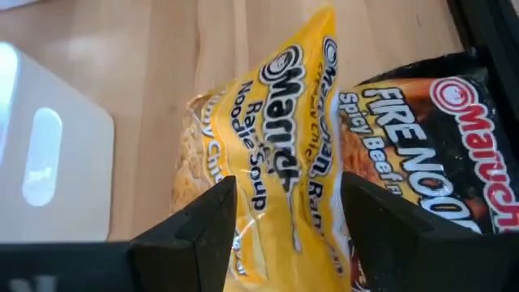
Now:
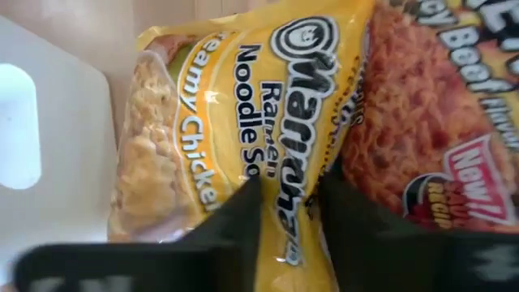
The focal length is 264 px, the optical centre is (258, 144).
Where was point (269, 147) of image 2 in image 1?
moved
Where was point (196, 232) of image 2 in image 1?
on the gripper
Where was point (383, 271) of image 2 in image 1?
on the gripper
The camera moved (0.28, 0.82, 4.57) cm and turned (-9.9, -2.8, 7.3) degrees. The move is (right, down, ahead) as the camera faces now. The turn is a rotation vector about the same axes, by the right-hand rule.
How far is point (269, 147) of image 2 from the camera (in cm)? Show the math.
Match in image 1: it moved, so can't triangulate
Estimated depth ≈ 9.7 cm
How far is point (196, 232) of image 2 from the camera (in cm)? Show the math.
Match in image 1: it moves with the camera, so can't triangulate
Estimated depth ≈ 6.2 cm
